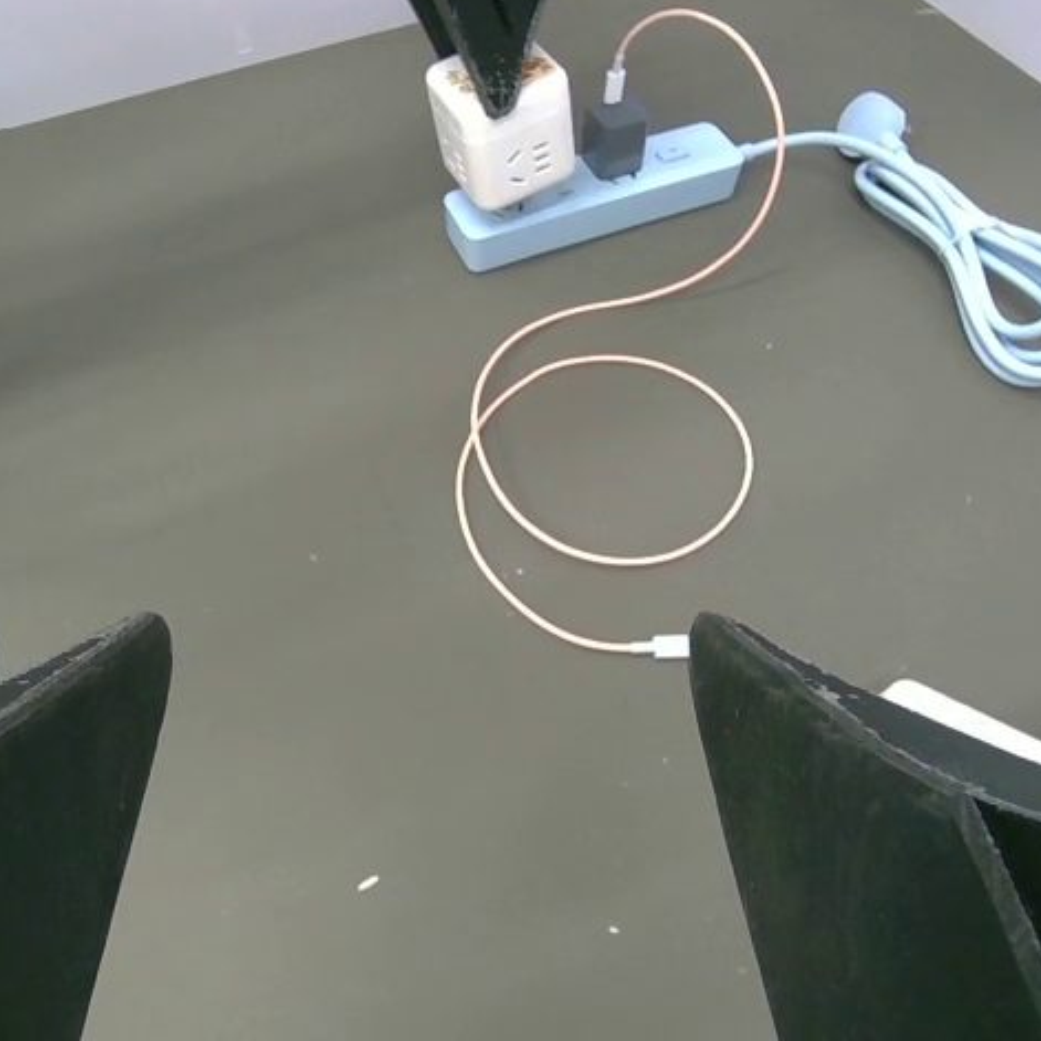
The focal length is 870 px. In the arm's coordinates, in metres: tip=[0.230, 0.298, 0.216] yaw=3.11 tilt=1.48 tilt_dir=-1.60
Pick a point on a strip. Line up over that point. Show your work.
Strip: pixel (628, 191)
Spot straight below the gripper: (441, 888)
Error right in the image: about 0.103 m
Error up in the image: about 0.355 m
Image right, in the arm's axes = (cos(yaw), sin(yaw)) = (cos(3.11), sin(3.11)) = (-1.000, 0.032)
Image up, in the arm's axes = (-sin(yaw), cos(yaw)) = (-0.032, -1.000)
Move = error right * image right + error up * image up = 0.103 * (-1.000, 0.032) + 0.355 * (-0.032, -1.000) = (-0.114, -0.352) m
New position = tip + move = (0.230, 0.298) + (-0.114, -0.352) = (0.116, -0.054) m
Distance to move = sqrt((-0.114)^2 + (-0.352)^2) = 0.370 m
Lined up before the move (within 0.02 m)? 0.370 >= 0.02, so no
